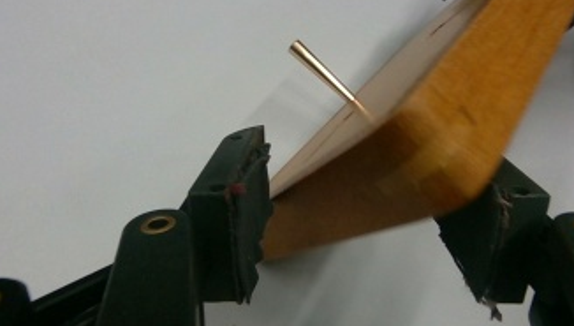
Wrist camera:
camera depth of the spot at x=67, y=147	20.4cm.
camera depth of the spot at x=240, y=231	7.9cm.
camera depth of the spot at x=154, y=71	23.9cm.
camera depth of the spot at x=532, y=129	20.5cm.
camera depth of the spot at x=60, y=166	19.7cm.
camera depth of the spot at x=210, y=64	24.2cm.
